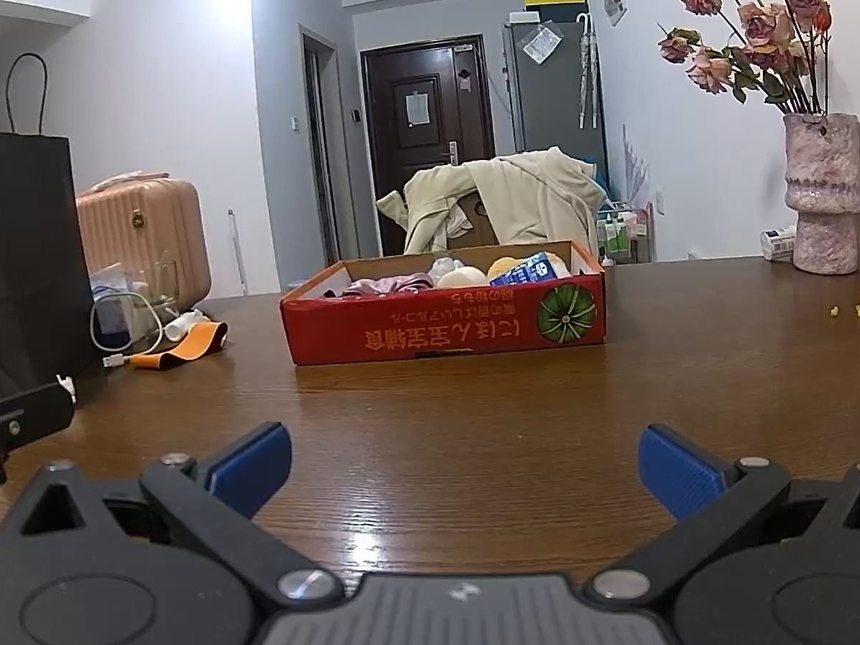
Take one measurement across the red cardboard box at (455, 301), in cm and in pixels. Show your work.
Real size ≈ 32.0 cm
Edge pixels: (283, 314), (604, 291)
Size in pixels = √((604 - 283)² + (314 - 291)²) = 322 px
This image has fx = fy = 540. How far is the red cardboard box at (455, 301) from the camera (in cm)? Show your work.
Distance from the camera = focal length × real size / size in pixels = 540 × 32.0 / 322 = 53.7 cm
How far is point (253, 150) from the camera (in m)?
2.789
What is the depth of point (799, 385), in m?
0.364
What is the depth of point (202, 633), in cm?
4.3
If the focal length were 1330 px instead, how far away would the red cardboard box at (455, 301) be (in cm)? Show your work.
Distance from the camera = focal length × real size / size in pixels = 1330 × 32.0 / 322 = 132.2 cm
